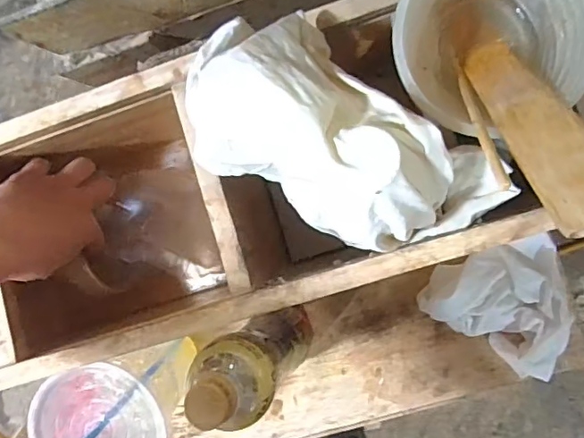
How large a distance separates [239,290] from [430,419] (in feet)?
2.808

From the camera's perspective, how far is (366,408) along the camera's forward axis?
1.799 feet

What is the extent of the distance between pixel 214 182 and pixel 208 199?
0.043 ft

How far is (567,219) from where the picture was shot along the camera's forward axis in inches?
8.64

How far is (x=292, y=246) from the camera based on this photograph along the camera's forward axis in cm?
52.0

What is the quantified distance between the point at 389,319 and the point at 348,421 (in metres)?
0.110

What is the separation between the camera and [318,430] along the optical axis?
1.816ft

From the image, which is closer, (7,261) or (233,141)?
(233,141)

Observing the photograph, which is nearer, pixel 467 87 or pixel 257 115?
pixel 257 115

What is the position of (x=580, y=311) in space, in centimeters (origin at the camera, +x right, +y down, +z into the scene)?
(56.0, 17.8, 102.0)

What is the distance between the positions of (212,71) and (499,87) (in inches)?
6.74

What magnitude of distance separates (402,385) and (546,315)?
0.517ft

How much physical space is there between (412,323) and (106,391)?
0.935 ft

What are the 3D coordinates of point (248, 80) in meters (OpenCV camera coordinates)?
(-0.023, -0.076, 0.285)

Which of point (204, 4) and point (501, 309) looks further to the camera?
point (501, 309)

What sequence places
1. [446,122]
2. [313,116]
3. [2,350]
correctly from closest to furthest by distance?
[313,116] < [446,122] < [2,350]

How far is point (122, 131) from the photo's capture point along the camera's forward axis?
19.45 inches

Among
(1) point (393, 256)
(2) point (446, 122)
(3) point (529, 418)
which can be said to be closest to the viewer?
(2) point (446, 122)

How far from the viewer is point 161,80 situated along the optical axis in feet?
1.246

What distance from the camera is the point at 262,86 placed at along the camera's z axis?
0.924 feet

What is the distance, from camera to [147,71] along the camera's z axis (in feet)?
1.249

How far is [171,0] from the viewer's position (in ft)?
1.113

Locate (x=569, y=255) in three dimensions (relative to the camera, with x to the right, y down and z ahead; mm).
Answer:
(534, 69, 1006)
